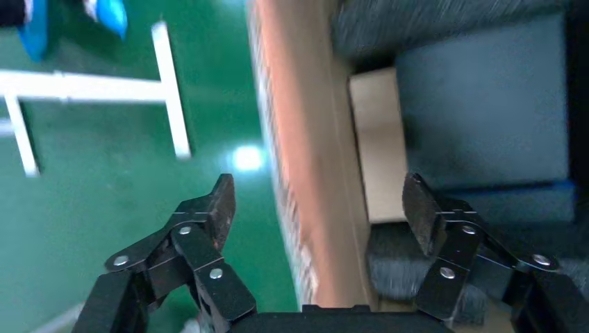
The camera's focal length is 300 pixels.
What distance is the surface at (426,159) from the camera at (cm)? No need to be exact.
37 cm
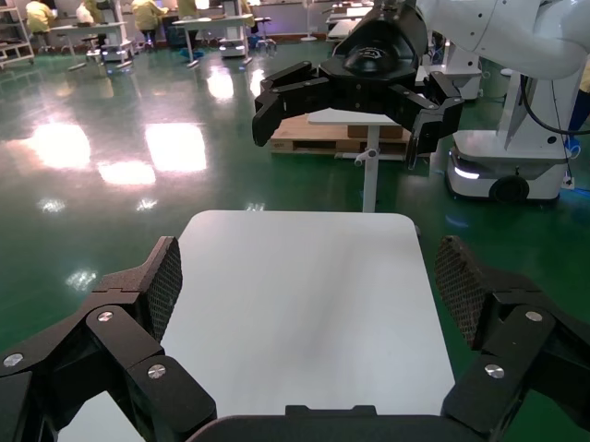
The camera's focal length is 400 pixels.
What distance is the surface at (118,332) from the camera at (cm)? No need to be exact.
10 cm
